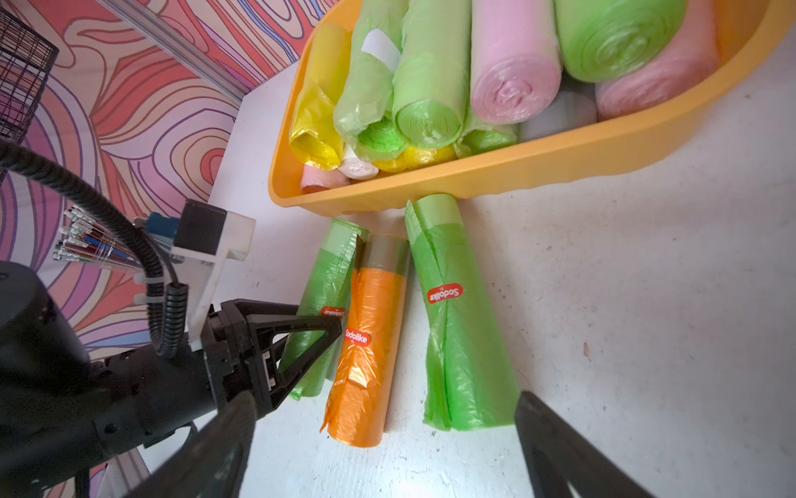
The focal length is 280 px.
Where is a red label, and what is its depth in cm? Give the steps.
Pixel: (449, 291)
Opposite edges: (427, 297), (462, 288)
Size in the image = √((462 - 427)² + (297 - 288)²) = 36 px
Actual size ≈ 2.4 cm
Distance from the camera = focal length · actual size / size in the image = 280 · 2.4 / 36 = 18.7 cm
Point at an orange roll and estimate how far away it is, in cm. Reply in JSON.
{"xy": [355, 417], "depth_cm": 20.6}
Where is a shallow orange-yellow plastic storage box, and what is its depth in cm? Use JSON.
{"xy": [617, 146], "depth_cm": 13.4}
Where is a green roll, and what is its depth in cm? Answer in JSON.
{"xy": [612, 33], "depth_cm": 12.9}
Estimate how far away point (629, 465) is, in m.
0.142
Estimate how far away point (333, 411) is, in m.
0.214
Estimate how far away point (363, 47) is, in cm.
21.8
